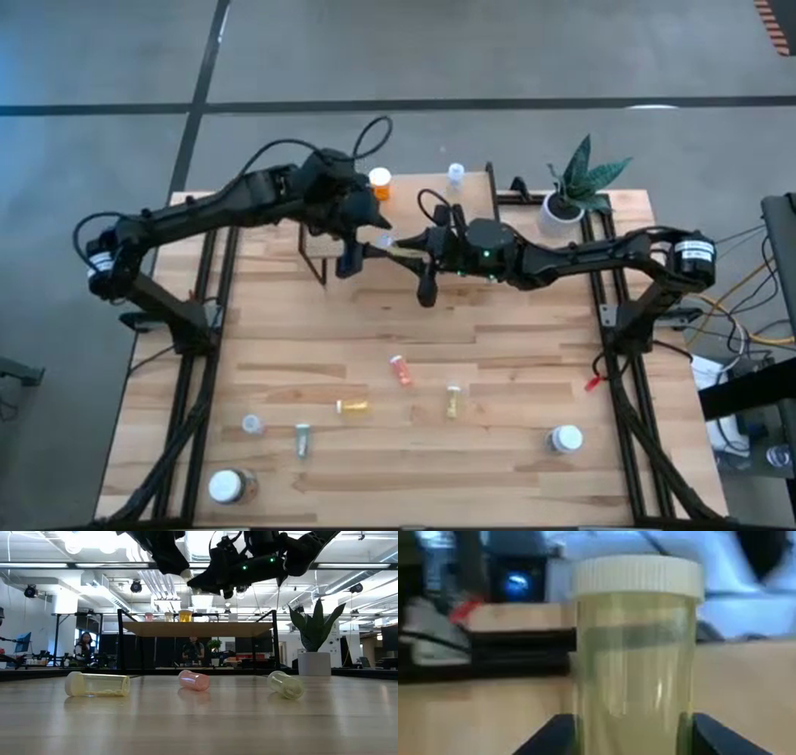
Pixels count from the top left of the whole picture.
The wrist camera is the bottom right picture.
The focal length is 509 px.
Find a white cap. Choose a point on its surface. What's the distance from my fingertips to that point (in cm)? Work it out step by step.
Where the fingertips would meet: at (643, 738), depth ~ 10.9 cm
White cap: at (638, 577), depth ~ 9.7 cm
Ahead = object depth - fingertip depth = 9.7 - 10.9 = -1.2 cm
Right of the fingertips ~ -0.2 cm
Down from the fingertips ~ -3.3 cm
Total distance = sqrt(ahead**2 + right**2 + down**2) = sqrt((-1.2)**2 + (-0.2)**2 + (-3.3)**2) = 3.5 cm
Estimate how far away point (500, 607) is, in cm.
66.3
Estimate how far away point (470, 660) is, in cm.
52.2
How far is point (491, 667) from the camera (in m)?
0.525
